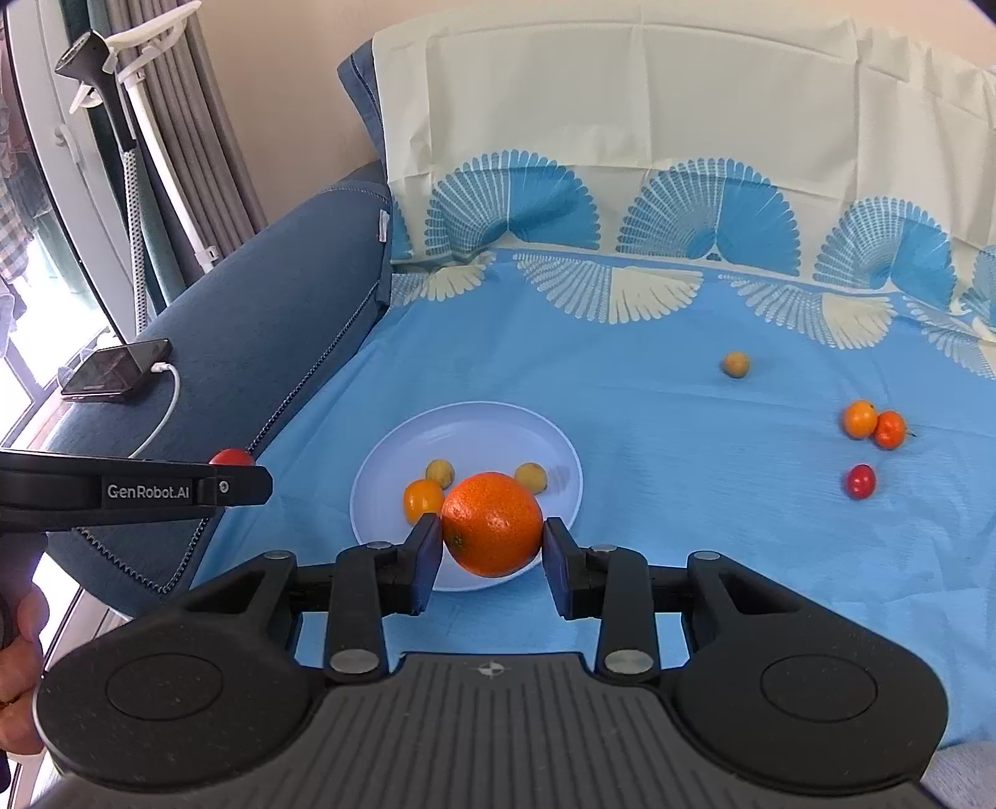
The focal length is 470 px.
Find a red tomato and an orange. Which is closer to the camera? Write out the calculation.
Red tomato: at (863, 476), depth ≈ 30.9 cm
Orange: at (492, 521), depth ≈ 13.2 cm
Comparison: 13.2 < 30.9
Answer: orange
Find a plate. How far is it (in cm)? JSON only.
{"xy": [482, 436], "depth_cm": 43.1}
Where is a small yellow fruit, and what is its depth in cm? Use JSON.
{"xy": [441, 470], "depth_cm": 39.1}
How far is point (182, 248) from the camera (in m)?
0.72
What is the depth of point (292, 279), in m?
0.50
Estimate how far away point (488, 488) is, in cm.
13.9
